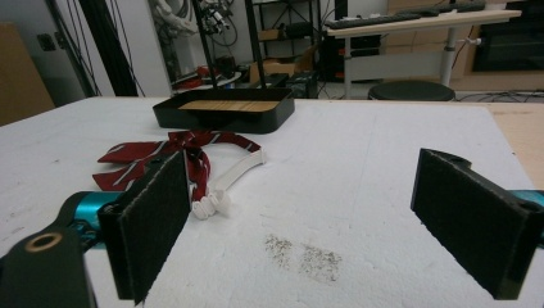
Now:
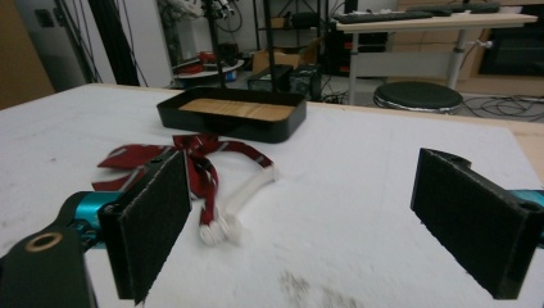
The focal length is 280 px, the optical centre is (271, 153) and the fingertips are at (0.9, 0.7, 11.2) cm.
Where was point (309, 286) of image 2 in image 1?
[292, 245]
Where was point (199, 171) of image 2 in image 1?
[192, 159]
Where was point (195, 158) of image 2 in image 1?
[188, 148]
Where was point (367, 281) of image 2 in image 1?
[345, 237]
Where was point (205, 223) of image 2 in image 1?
[197, 200]
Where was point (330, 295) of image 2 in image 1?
[310, 251]
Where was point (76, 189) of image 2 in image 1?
[77, 186]
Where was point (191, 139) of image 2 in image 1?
[185, 134]
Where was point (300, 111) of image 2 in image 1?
[288, 104]
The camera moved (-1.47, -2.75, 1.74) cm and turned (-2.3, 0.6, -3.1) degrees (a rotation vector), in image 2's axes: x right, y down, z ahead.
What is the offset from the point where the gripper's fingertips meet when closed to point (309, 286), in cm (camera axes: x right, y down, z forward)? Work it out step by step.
In image 1: (292, 245)
Lens distortion: small
Without the rotation = (292, 245) rotated by (2.3, -0.6, 3.1) degrees = (284, 234)
Disparity in y = 234 − 286 = -52 px
Pixels from centre = 234 − 153 = 81 px
Depth = (focal length × move down − pixels from centre × move ahead) ÷ disparity = (280 × (-2.75) − 81 × 1.74) ÷ (-52) = (-770 − 140.94) ÷ (-52) = -910.94 ÷ (-52) = 17.5 cm
Right of the camera = (x − centre x) × depth ÷ focal length = (309 − 271) × 17.5 ÷ 280 = 2.4 cm
Down from the camera = (y − centre y) × depth ÷ focal length = (286 − 153) × 17.5 ÷ 280 = 8.3 cm
From the fingertips = (right, down, depth) − fingertips = (2.4, 8.3, 17.5) − (0.9, 0.7, 11.2) = (1.5, 7.6, 6.3) cm
Is that point where the fingertips would close? no
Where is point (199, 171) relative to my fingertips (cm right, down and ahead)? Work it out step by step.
In image 1: (192, 159)
Lens distortion: small
Without the rotation = (192, 159) rotated by (2.3, -0.6, 3.1) degrees = (189, 143)
Disparity in y = 143 − 171 = -28 px
Pixels from centre = 143 − 153 = -10 px
Depth = (focal length × move down − pixels from centre × move ahead) ÷ disparity = (280 × (-2.75) − (-10) × 1.74) ÷ (-28) = (-770 − (-17.4)) ÷ (-28) = -752.6 ÷ (-28) = 26.9 cm
Right of the camera = (x − centre x) × depth ÷ focal length = (199 − 271) × 26.9 ÷ 280 = -6.9 cm
Down from the camera = (y − centre y) × depth ÷ focal length = (171 − 153) × 26.9 ÷ 280 = 1.7 cm
From the fingertips = (right, down, depth) − fingertips = (-6.9, 1.7, 26.9) − (0.9, 0.7, 11.2) = (-7.8, 1.0, 15.7) cm
Is that point where the fingertips would close? no
